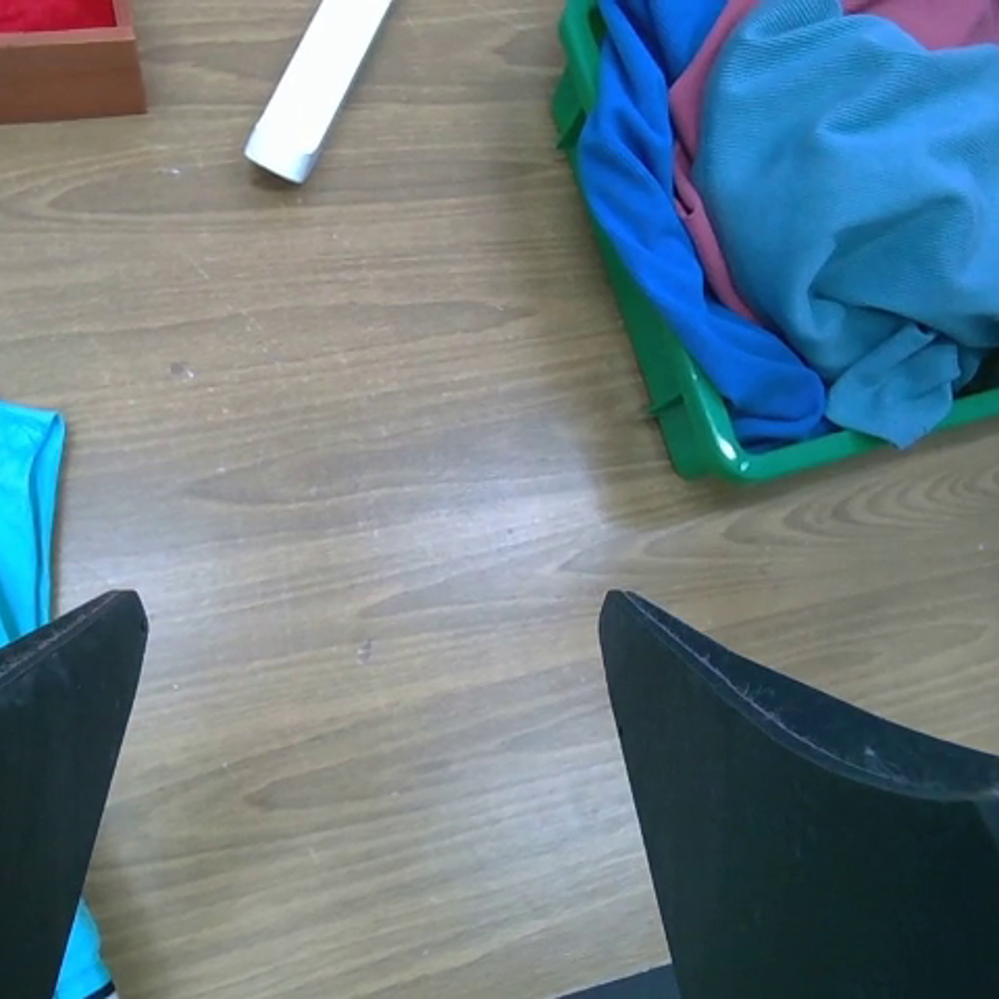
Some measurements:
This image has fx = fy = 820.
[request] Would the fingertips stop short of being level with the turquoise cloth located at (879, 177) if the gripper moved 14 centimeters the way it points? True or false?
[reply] True.
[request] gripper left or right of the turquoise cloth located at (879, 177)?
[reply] Left.
